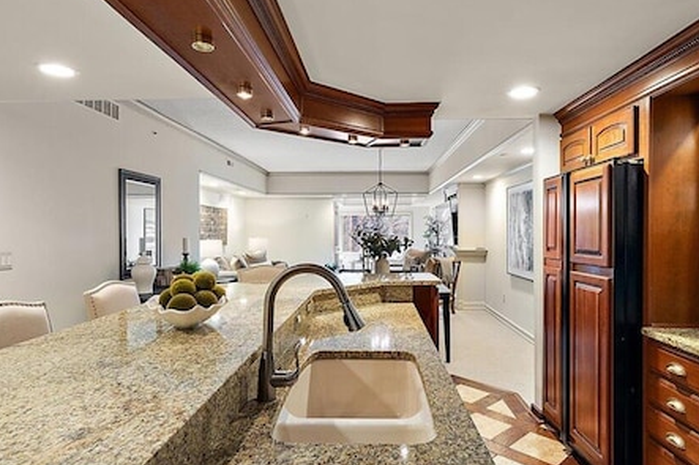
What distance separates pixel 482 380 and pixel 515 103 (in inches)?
96.4

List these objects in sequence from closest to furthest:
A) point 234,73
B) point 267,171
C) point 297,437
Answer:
point 297,437
point 234,73
point 267,171

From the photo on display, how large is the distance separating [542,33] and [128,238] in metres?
3.98

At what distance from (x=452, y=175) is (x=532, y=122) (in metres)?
3.10

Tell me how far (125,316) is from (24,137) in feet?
7.67

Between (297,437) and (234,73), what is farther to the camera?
(234,73)

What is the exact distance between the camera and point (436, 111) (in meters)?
3.03

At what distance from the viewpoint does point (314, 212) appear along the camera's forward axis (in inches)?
401

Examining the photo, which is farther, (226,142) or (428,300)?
(226,142)

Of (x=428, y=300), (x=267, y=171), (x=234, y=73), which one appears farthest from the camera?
(x=267, y=171)

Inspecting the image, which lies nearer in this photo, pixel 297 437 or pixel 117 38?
pixel 297 437

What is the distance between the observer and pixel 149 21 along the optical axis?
149cm

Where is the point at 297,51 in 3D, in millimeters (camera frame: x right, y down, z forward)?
(-248, -895, 2110)

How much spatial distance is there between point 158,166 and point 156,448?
15.3ft

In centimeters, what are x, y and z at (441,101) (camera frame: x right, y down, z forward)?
(63, -89, 283)

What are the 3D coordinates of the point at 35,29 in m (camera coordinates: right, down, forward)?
(-1.37, -0.89, 1.94)

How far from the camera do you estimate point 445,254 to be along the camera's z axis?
7.97 metres

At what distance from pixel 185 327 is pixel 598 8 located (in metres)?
2.00

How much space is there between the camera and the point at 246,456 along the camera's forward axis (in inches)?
34.1

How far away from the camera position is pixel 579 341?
240 centimetres

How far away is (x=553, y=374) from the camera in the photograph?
277 centimetres

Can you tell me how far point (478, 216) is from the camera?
7.03 m

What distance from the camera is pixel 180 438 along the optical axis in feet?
2.54
